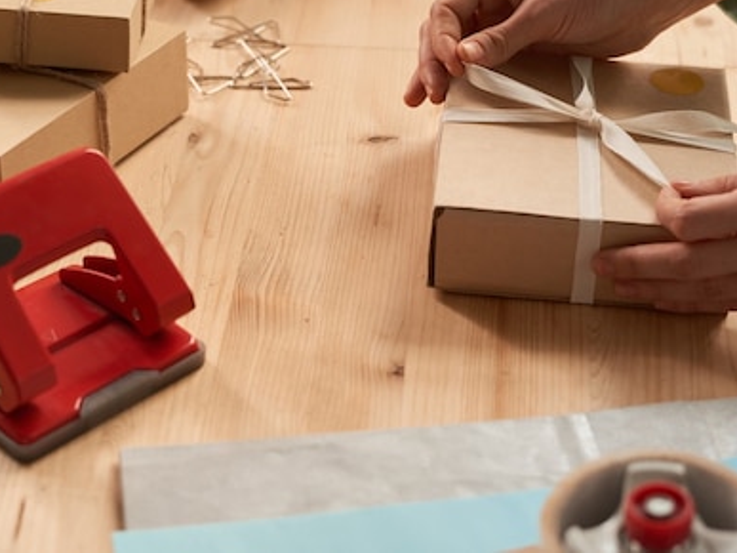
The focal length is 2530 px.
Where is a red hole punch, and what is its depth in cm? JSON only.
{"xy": [58, 313], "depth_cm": 130.9}
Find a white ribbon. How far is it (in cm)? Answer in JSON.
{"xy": [591, 145], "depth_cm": 137.4}
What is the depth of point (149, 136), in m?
1.48
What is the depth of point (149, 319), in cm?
129.2
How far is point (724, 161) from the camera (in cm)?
137.3
